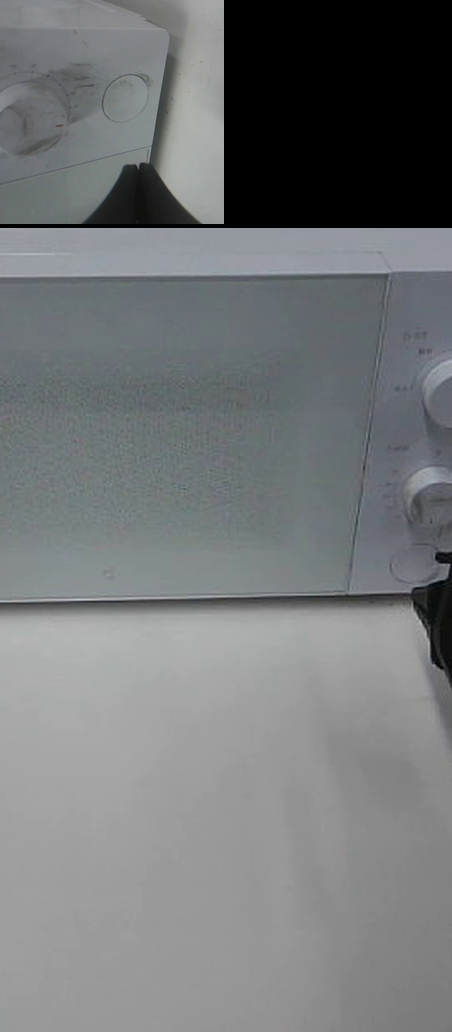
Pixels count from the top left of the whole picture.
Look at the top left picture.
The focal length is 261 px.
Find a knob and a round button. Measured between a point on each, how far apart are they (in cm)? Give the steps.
Knob: at (29, 119), depth ≈ 13.5 cm
Round button: at (125, 97), depth ≈ 17.9 cm
Offset in the image plane ≈ 5.0 cm
Depth offset = 17.9 - 13.5 = 4.4 cm
Total distance = √(offset in the image plane² + depth offset²) = √(5.0² + 4.4²) = 6.7 cm
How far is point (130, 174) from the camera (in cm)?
10.3
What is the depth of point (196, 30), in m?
0.177
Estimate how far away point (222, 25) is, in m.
0.157
